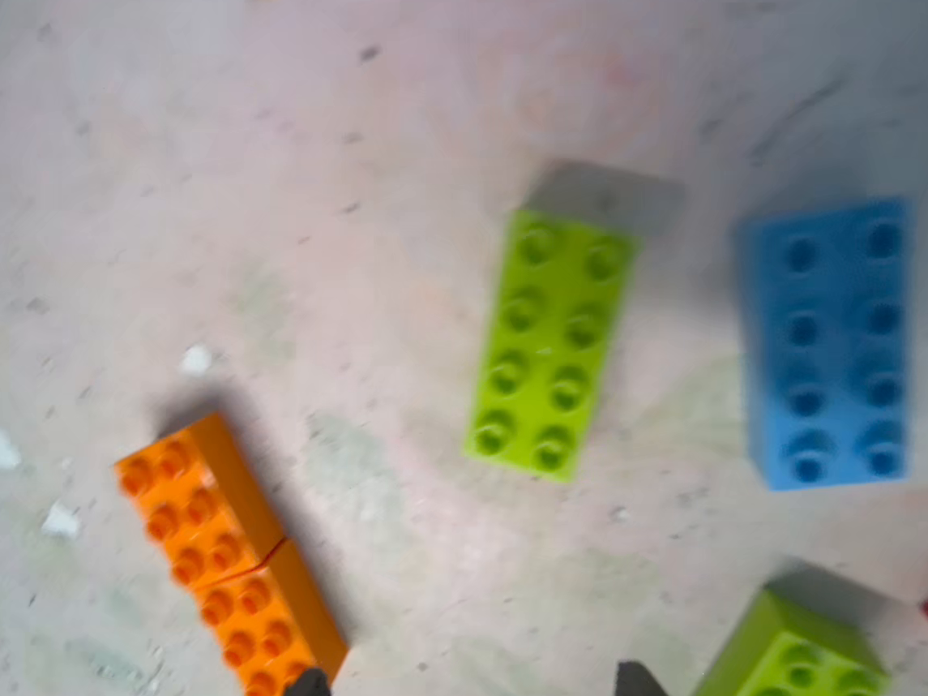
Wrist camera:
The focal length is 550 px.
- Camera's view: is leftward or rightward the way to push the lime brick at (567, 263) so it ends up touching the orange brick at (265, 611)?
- Leftward
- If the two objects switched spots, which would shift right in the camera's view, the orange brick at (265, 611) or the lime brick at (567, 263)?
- The orange brick
